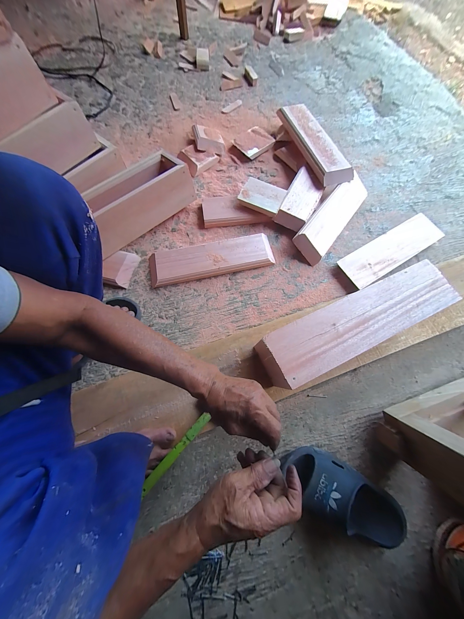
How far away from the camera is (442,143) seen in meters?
0.836

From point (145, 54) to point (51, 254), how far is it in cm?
139.4

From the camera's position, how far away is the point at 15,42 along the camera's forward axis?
1.325ft

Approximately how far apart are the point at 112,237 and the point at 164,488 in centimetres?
65.9

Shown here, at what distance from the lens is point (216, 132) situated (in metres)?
0.772

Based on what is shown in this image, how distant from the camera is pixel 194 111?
0.849m

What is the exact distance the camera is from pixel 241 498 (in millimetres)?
241

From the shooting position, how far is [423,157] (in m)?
0.806

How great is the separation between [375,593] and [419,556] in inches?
4.83

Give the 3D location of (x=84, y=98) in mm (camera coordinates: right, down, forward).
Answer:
(-627, -894, 829)

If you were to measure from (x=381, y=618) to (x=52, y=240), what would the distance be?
88.9cm

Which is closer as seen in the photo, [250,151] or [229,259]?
[229,259]

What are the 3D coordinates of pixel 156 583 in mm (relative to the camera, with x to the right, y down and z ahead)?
(-84, 304, 217)

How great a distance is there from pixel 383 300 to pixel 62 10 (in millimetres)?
2038

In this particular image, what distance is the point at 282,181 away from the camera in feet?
2.436

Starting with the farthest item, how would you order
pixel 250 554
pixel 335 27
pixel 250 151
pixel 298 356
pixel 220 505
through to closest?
pixel 335 27, pixel 250 151, pixel 250 554, pixel 298 356, pixel 220 505

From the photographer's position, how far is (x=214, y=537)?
0.748 ft

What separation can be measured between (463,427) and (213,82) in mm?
1501

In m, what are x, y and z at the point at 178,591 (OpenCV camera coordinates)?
(-0.107, 0.565, 0.393)

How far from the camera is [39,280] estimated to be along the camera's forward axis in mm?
245

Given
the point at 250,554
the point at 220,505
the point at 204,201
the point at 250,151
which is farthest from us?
the point at 250,151

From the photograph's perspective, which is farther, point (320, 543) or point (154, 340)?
point (320, 543)

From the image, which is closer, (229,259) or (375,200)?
(229,259)
